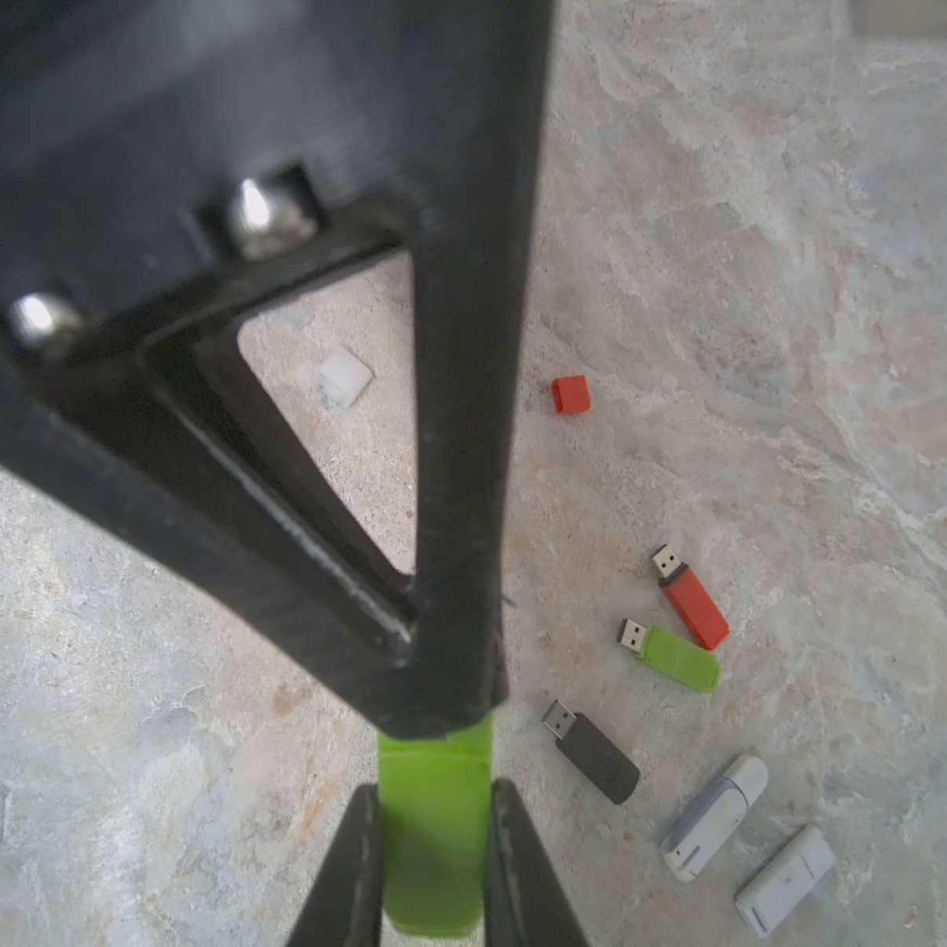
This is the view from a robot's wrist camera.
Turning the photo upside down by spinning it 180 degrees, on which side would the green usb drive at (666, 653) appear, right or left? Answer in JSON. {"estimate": "left"}
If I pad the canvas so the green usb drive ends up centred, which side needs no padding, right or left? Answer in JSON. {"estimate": "left"}
